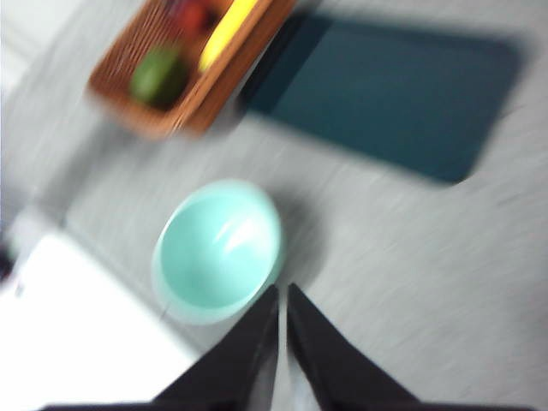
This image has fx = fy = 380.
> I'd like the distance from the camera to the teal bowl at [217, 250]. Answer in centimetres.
It's about 38.7 cm away.
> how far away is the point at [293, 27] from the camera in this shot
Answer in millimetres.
I'd estimate 467 mm.
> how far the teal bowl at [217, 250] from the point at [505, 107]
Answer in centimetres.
They're about 29.2 cm apart.
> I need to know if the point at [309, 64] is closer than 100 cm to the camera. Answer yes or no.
Yes
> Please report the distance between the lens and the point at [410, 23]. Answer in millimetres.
Roughly 402 mm from the viewpoint.
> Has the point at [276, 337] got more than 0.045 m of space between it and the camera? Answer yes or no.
Yes
